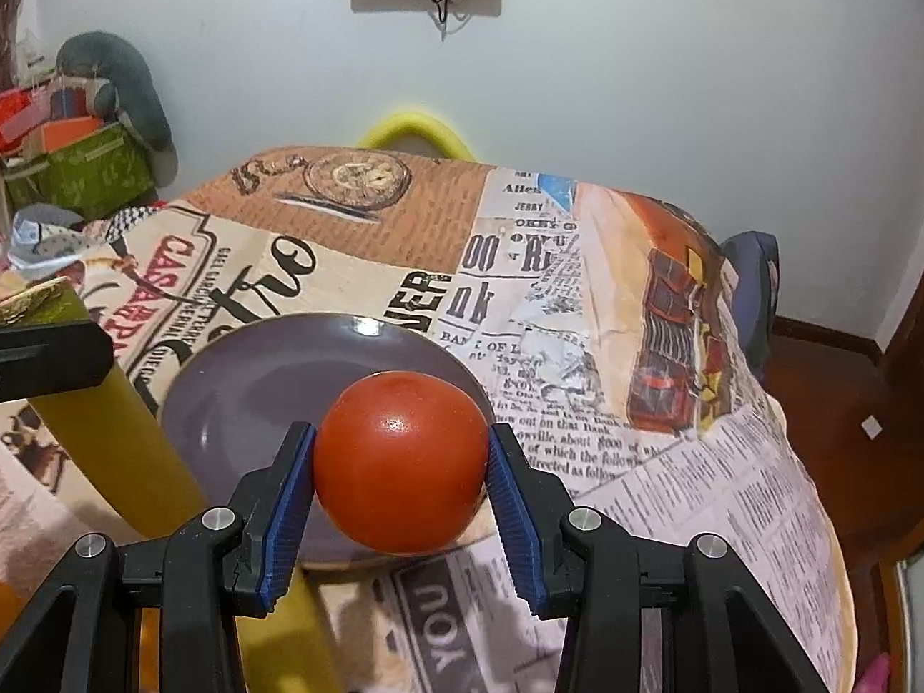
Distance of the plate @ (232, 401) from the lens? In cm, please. Around 25.8 centimeters
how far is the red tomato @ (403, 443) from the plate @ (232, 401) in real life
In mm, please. Around 188 millimeters
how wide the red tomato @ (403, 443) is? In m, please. Around 0.043 meters
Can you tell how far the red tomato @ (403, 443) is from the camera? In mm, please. Around 101 millimeters
